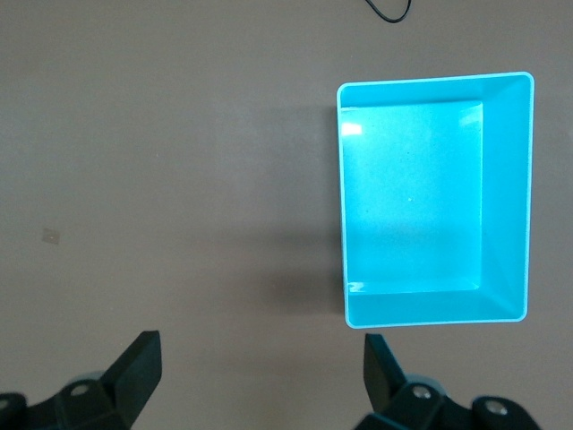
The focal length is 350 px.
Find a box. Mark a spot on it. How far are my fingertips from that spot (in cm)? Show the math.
Where the fingertips would meet: at (265, 342), depth: about 16.4 cm
Box: at (503, 193), depth: about 48.0 cm
Ahead = object depth - fingertip depth = 48.0 - 16.4 = 31.6 cm
Right of the fingertips: about 31.1 cm
Down from the fingertips: about -9.2 cm
Total distance = sqrt(ahead^2 + right^2 + down^2) = sqrt(31.6^2 + 31.1^2 + (-9.2)^2) = 45.3 cm
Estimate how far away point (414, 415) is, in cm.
9.5
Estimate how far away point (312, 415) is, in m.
0.59
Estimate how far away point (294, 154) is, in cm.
54.0
